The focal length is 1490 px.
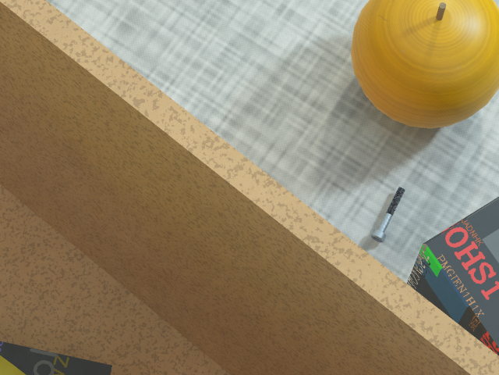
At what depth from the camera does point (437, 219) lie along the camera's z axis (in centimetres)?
59.0

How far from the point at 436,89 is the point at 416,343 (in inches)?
8.53

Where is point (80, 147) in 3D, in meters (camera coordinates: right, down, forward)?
(-0.050, -0.012, 0.441)

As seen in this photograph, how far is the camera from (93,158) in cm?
44.1

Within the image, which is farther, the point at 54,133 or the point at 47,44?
the point at 54,133

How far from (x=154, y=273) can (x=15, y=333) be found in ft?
0.276

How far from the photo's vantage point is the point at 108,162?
43.2cm

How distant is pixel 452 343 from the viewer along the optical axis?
34.8 cm

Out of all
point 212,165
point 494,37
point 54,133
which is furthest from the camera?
point 494,37

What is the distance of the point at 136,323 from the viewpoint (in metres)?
0.572

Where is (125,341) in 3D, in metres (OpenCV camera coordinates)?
(-0.047, 0.058, 0.569)

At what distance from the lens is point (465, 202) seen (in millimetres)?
592

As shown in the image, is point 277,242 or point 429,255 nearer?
point 277,242

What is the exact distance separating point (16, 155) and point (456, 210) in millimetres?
179

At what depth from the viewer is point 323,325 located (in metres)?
0.405

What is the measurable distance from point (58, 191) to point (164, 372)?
89 mm

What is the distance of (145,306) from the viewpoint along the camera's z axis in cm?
57.4

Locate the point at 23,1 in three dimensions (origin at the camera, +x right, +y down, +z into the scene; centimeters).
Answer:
(-5.7, -4.7, 37.6)

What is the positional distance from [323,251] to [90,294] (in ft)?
0.772

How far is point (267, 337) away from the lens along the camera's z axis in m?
0.467

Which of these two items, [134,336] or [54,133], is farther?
[134,336]

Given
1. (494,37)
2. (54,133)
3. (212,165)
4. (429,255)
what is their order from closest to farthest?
(212,165) < (54,133) < (429,255) < (494,37)

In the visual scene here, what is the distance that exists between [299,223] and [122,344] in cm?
22.6
